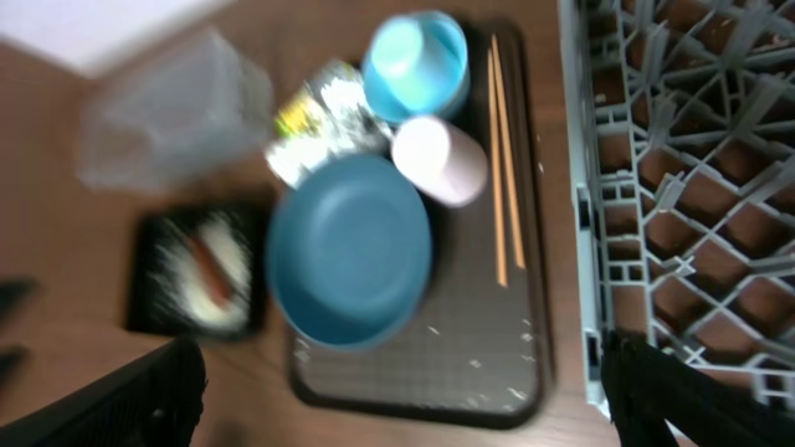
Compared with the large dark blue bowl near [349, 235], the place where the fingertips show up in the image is lower.
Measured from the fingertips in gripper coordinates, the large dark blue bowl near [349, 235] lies 0.05 m to the left, 0.14 m down and 0.35 m forward.
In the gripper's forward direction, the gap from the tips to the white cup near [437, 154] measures 0.26 m.
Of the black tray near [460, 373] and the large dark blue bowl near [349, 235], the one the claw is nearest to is the black tray.
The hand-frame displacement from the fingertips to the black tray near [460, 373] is 0.06 m to the right, 0.22 m down and 0.22 m forward.
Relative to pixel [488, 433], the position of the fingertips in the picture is higher.
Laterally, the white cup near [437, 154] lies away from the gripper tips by 0.03 m to the right.
